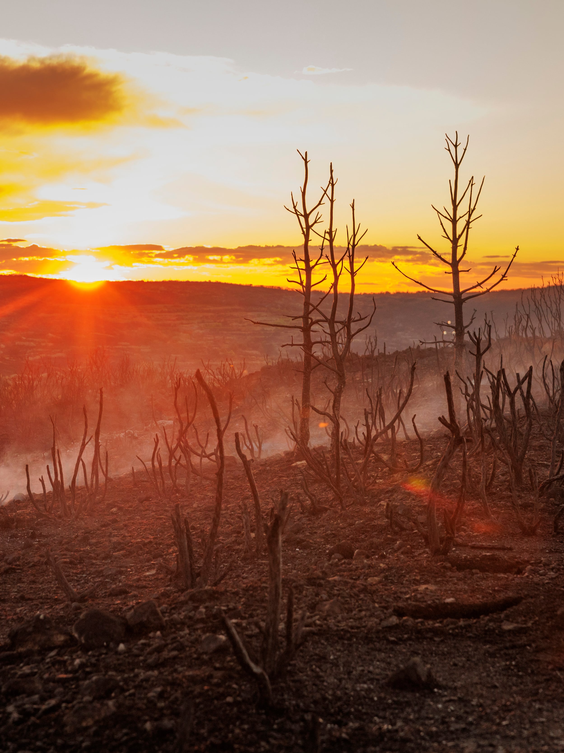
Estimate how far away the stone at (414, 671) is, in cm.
305.9
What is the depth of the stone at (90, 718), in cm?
289.3
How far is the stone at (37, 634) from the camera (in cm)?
375.6
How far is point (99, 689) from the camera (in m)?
3.107
